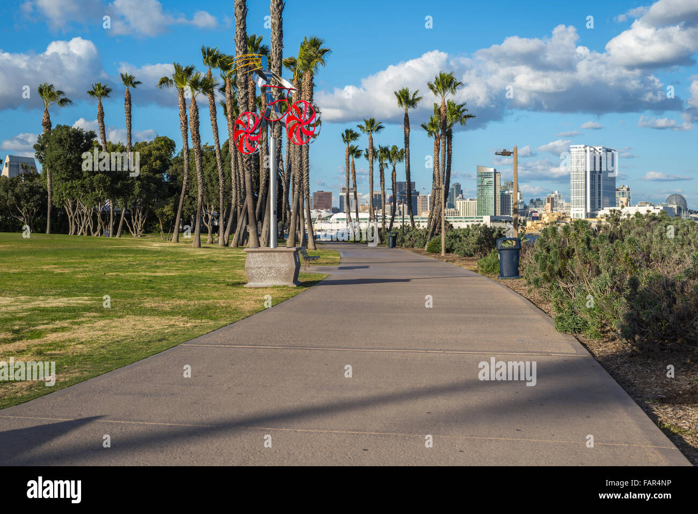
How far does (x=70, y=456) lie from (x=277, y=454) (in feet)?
4.84

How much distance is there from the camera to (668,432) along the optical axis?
187 inches

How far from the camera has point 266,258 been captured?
51.6 ft

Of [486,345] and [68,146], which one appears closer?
[486,345]

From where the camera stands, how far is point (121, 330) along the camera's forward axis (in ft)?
29.8

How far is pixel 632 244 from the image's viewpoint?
1055 cm

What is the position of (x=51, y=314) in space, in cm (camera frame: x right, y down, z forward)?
(-556, 107, 1050)

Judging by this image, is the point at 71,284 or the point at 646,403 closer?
the point at 646,403

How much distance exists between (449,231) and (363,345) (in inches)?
1320

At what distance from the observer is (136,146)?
235 feet

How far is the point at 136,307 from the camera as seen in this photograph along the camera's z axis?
11625 mm

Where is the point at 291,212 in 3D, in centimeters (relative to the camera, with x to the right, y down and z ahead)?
(-374, -291, 3675)

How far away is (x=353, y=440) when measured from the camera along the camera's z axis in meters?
4.37

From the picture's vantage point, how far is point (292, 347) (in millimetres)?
7898

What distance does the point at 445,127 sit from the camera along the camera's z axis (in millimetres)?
43625

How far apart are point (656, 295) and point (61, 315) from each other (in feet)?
32.5

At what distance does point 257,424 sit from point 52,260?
76.8ft

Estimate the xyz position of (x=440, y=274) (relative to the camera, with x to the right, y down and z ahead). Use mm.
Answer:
(3341, 647, 20531)

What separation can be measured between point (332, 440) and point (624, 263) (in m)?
7.63
